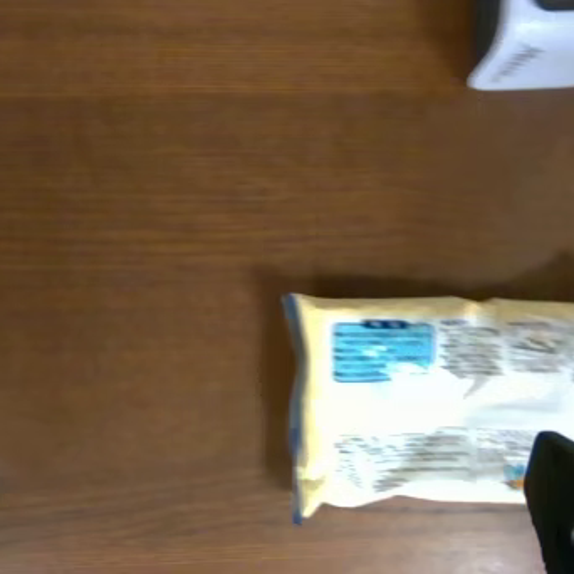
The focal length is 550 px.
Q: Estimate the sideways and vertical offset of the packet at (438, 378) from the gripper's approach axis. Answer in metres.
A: 0.104 metres right and 0.126 metres down
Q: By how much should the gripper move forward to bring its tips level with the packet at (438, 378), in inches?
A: 7.5 inches
